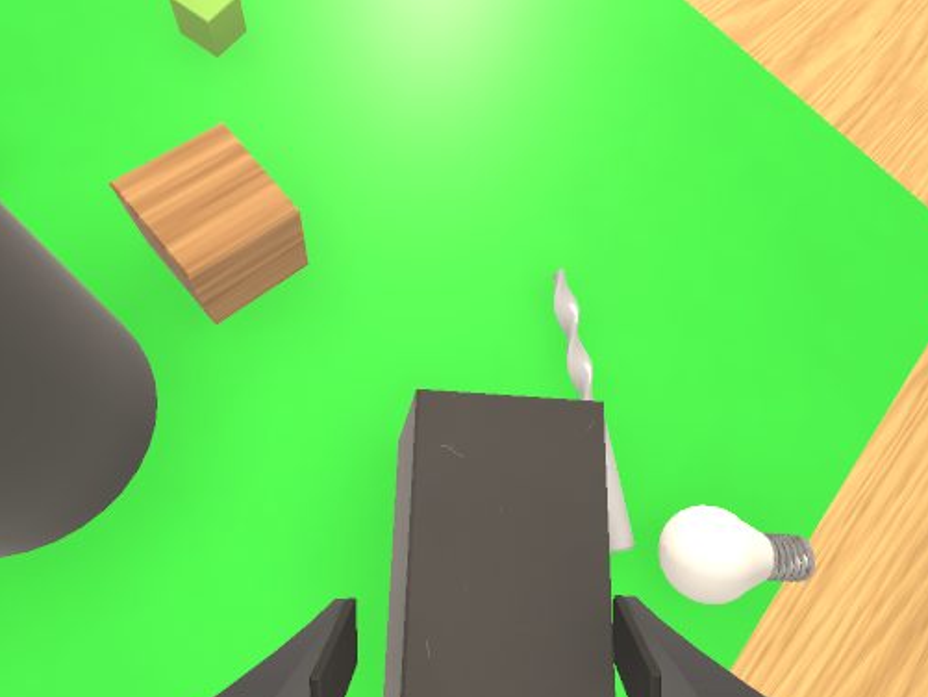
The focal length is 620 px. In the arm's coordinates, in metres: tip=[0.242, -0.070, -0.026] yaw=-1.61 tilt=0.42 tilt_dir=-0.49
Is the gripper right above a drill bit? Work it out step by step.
Drill bit: at (584, 386)
Spot straight below the gripper: (449, 608)
Error right in the picture: about 0.051 m
Error up in the picture: about 0.080 m
Picture right, in the arm's axes = (cos(yaw), sin(yaw)) = (cos(-1.61), sin(-1.61)) = (-0.039, -0.999)
Picture up, in the arm's axes = (-sin(yaw), cos(yaw)) = (0.999, -0.039)
Move = error right * picture right + error up * picture up = 0.051 * (-0.039, -0.999) + 0.080 * (0.999, -0.039) = (0.078, -0.054) m
New position = tip + move = (0.242, -0.070) + (0.078, -0.054) = (0.320, -0.124) m
Length of the move = sqrt(0.078^2 + (-0.054)^2) = 0.095 m
Lined up (within 0.02 m)? 0.095 >= 0.02, so no
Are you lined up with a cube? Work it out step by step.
Cube: at (215, 221)
Spot straight below the gripper: (449, 608)
Error right in the picture: about -0.082 m
Error up in the picture: about 0.119 m
Picture right, in the arm's axes = (cos(yaw), sin(yaw)) = (cos(-1.61), sin(-1.61)) = (-0.039, -0.999)
Picture up, in the arm's axes = (-sin(yaw), cos(yaw)) = (0.999, -0.039)
Move = error right * picture right + error up * picture up = -0.082 * (-0.039, -0.999) + 0.119 * (0.999, -0.039) = (0.122, 0.077) m
New position = tip + move = (0.242, -0.070) + (0.122, 0.077) = (0.364, 0.007) m
Length of the move = sqrt(0.122^2 + 0.077^2) = 0.144 m
Lined up (within 0.02 m)? 0.144 >= 0.02, so no
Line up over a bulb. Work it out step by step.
Bulb: at (727, 555)
Spot straight below the gripper: (449, 608)
Error right in the picture: about 0.088 m
Error up in the picture: about 0.017 m
Picture right, in the arm's axes = (cos(yaw), sin(yaw)) = (cos(-1.61), sin(-1.61)) = (-0.039, -0.999)
Picture up, in the arm's axes = (-sin(yaw), cos(yaw)) = (0.999, -0.039)
Move = error right * picture right + error up * picture up = 0.088 * (-0.039, -0.999) + 0.017 * (0.999, -0.039) = (0.014, -0.089) m
New position = tip + move = (0.242, -0.070) + (0.014, -0.089) = (0.256, -0.159) m
Length of the move = sqrt(0.014^2 + (-0.089)^2) = 0.090 m
Lined up already (within 0.02 m)? 0.090 >= 0.02, so no
